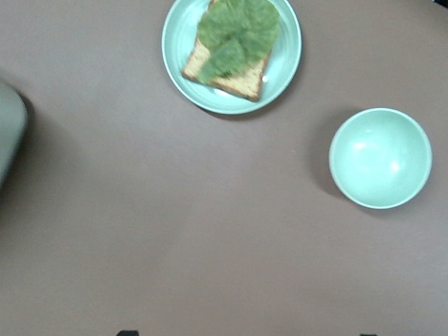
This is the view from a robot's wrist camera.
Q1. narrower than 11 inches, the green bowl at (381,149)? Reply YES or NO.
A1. YES.

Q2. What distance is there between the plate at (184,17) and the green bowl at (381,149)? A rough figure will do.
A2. About 14 inches apart.

